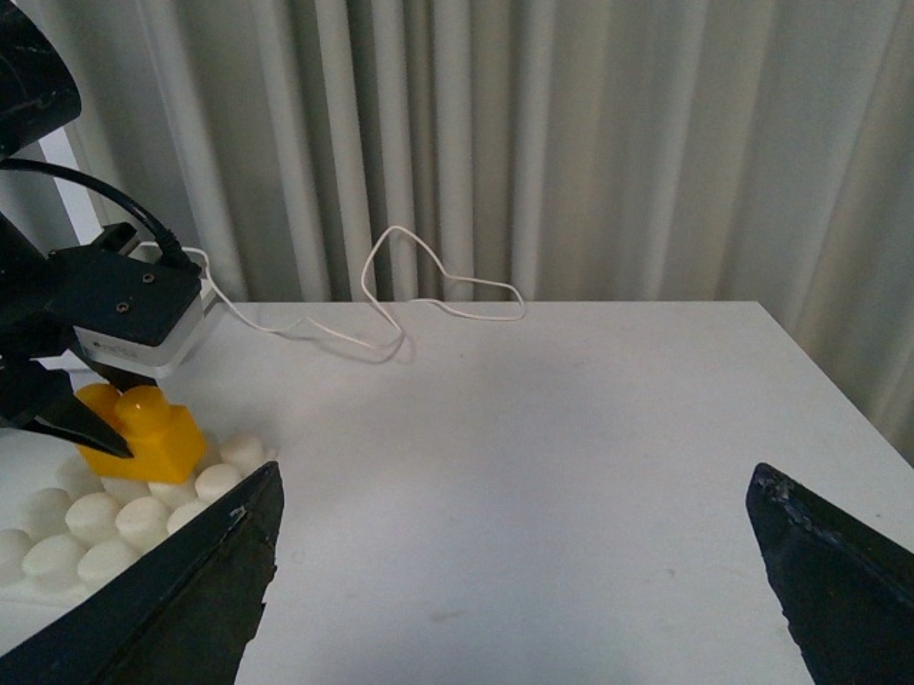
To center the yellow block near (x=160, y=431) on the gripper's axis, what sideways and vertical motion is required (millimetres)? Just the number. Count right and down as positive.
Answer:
-173, 127
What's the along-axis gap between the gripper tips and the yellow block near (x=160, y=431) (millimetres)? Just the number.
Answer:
173
